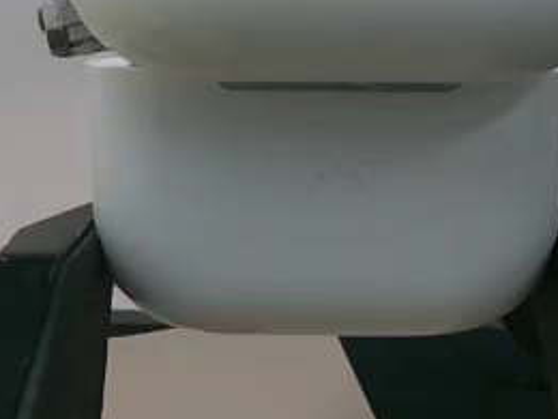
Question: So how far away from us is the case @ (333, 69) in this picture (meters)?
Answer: 0.075 meters

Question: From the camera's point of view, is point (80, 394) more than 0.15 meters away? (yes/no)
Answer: no

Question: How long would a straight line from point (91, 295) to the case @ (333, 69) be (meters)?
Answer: 0.035 meters

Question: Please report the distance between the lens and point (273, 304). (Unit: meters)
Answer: 0.088 meters

